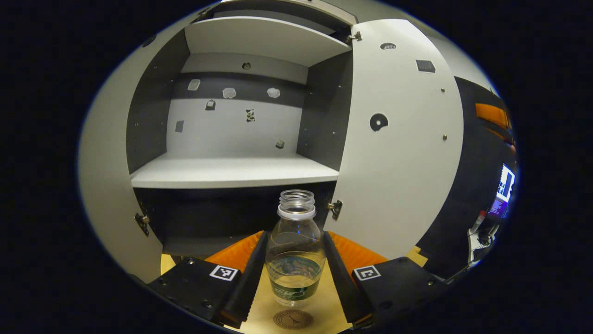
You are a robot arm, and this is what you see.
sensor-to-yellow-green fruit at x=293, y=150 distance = No yellow-green fruit in this image.
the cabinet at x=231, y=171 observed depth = 25 centimetres.
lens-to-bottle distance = 11 centimetres.
